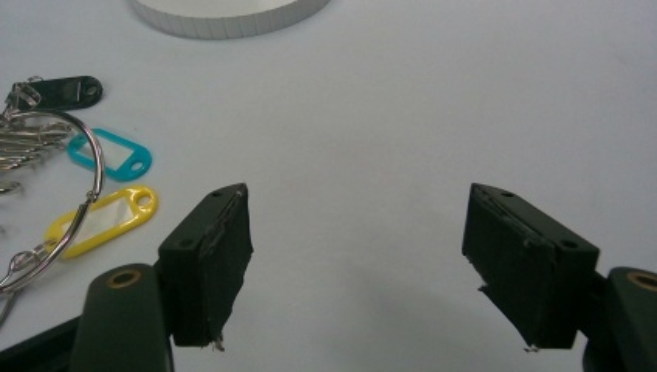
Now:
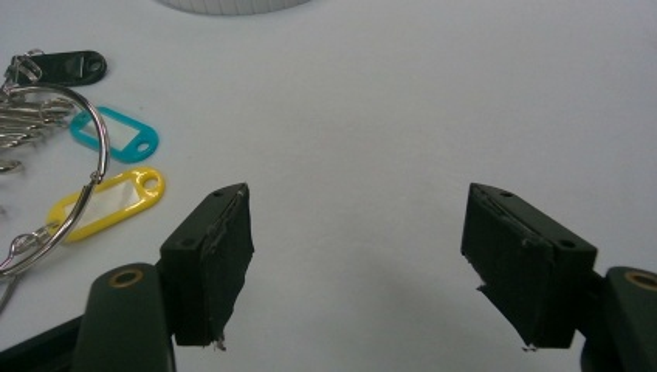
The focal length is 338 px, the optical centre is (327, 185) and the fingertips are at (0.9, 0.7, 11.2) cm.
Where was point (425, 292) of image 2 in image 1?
[416, 298]
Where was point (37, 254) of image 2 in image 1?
[36, 271]
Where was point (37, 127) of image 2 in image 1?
[36, 150]
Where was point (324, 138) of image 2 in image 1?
[312, 152]
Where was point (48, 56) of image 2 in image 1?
[47, 82]
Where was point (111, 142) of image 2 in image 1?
[106, 162]
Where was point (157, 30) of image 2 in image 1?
[150, 54]
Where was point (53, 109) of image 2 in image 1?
[51, 132]
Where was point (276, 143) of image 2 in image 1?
[265, 158]
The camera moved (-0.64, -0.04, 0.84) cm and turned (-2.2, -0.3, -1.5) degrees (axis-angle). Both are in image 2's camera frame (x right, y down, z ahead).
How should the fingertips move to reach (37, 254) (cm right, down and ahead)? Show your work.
Match in image 1: (36, 271)
Lens distortion: small
Without the rotation = (36, 271) rotated by (2.2, 0.3, 1.5) degrees = (40, 249)
Shift in y = 249 - 254 = -5 px, too small to triangulate
Depth: about 13.1 cm
Right of the camera: about -11.4 cm
Down from the camera: about 2.7 cm
Offset = (right, down, depth) - fingertips = (-11.4, 2.7, 13.1) - (0.9, 0.7, 11.2) = (-12.3, 2.0, 1.9) cm
Would closing now pinch that exact spot? no
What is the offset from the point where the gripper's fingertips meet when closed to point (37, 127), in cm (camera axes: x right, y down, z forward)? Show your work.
Match in image 1: (36, 150)
Lens distortion: small
Without the rotation = (36, 150) rotated by (2.2, 0.3, 1.5) degrees = (39, 129)
Shift in x = 39 - 37 = 2 px, too small to triangulate
Depth: about 16.2 cm
Right of the camera: about -14.1 cm
Down from the camera: about -2.8 cm
Offset = (right, down, depth) - fingertips = (-14.1, -2.8, 16.2) - (0.9, 0.7, 11.2) = (-15.0, -3.5, 5.0) cm
Would closing now pinch that exact spot? no
